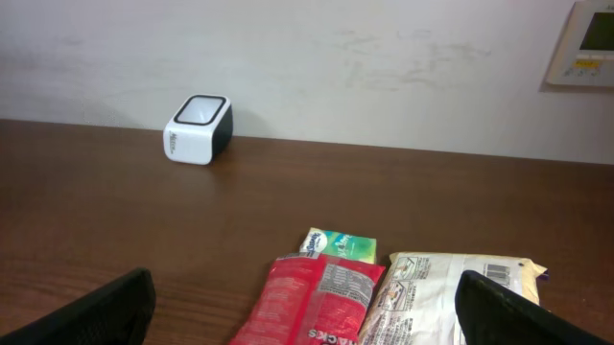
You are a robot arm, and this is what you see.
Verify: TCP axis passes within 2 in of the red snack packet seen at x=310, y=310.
nope
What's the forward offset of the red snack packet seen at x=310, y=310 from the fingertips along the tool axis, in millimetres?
101 mm
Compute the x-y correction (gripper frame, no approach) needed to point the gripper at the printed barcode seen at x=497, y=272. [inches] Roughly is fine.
6 in to the right; 4 in down
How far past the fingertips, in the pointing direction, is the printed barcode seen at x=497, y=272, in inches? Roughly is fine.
5 in
